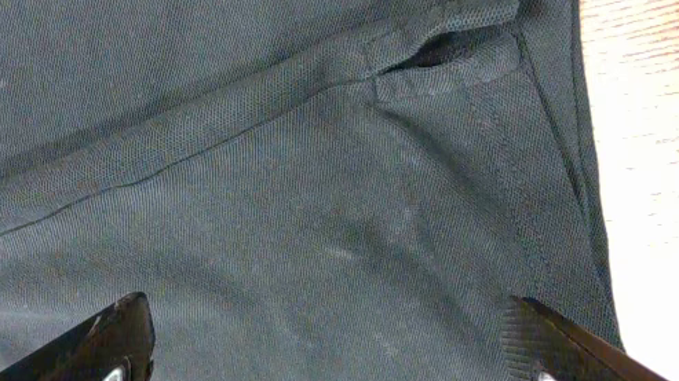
Operator: How far does the black fabric at (245,120) sit from the gripper fingertips?
Robot: about 7.2cm
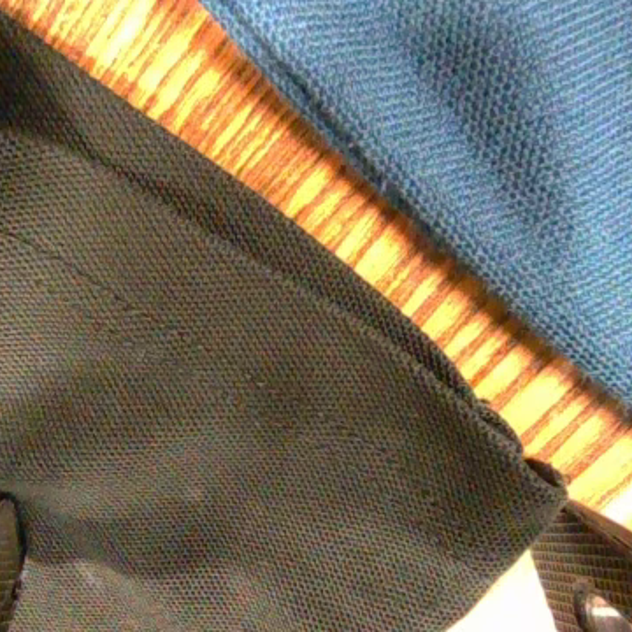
Operator: How far does the blue garment at (610,141) sit from the gripper fingertips?
Robot: about 7.4cm
